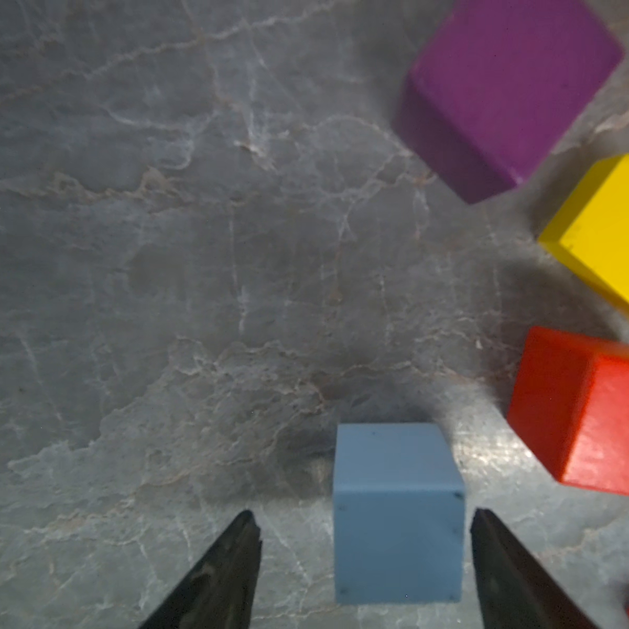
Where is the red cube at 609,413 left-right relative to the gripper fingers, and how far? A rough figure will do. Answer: Seen from the wrist camera, the red cube at 609,413 is offset from the fingertips by 5 centimetres right.
